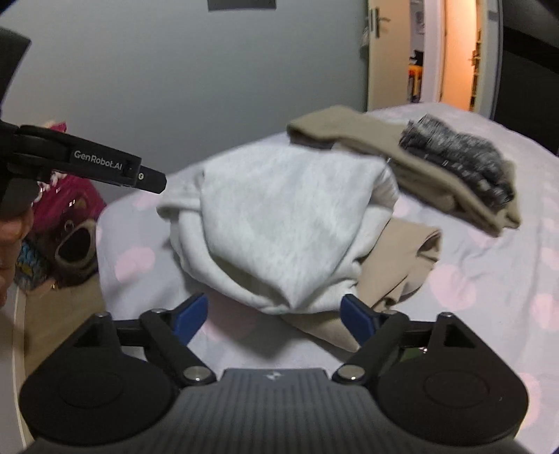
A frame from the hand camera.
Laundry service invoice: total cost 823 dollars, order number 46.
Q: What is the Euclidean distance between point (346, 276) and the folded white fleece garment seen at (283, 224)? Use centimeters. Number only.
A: 7.3
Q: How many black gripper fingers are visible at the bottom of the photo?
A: There are two black gripper fingers.
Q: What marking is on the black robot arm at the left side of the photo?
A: It has white lettering printed along its side.
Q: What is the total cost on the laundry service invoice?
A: The total cost is 823 dollars.
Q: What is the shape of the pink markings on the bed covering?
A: Round dots
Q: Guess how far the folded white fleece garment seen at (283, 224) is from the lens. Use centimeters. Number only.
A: 20.6
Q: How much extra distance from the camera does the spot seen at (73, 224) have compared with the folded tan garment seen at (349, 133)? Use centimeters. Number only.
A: 32.0
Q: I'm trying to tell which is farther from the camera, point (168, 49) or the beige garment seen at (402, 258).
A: point (168, 49)
